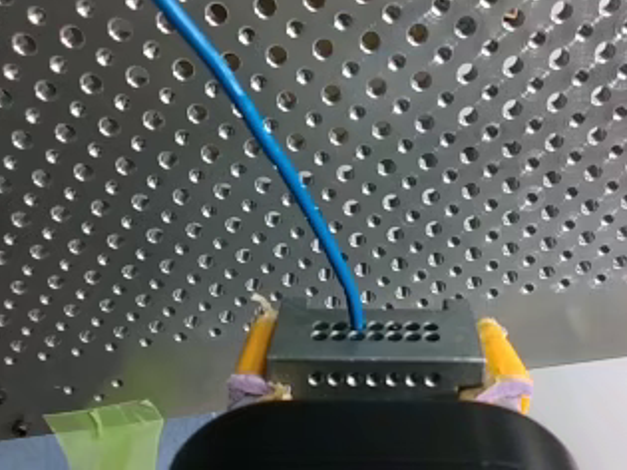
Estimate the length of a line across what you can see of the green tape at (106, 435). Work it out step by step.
Actual size ≈ 6.7 cm
Edge pixels: (56, 435), (160, 435)
Size in the image = 160 - 56 = 104 px
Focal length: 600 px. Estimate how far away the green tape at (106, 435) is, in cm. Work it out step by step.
Depth = focal length * actual size / size in the image = 600 * 6.7 / 104 = 38.7 cm
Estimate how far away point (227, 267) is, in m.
0.319
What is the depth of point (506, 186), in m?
0.302
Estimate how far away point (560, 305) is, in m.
0.349
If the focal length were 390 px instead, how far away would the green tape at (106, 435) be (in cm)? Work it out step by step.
Depth = focal length * actual size / size in the image = 390 * 6.7 / 104 = 25.1 cm
